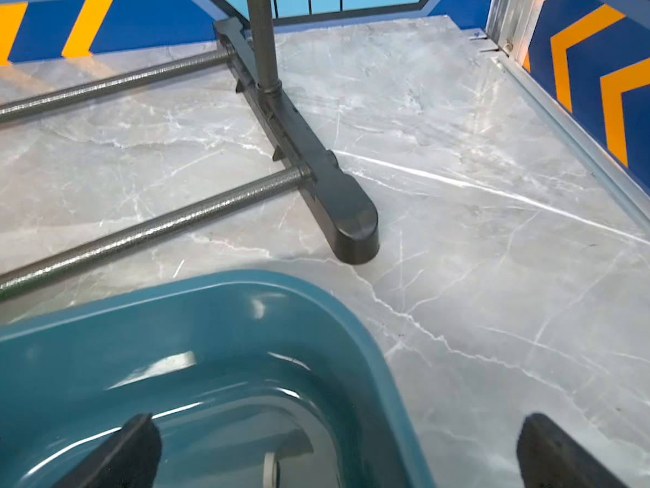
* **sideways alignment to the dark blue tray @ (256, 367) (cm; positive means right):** -3.6
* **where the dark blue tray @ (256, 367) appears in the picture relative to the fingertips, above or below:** above
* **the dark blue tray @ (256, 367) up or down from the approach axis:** down
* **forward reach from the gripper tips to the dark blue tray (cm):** 5.3
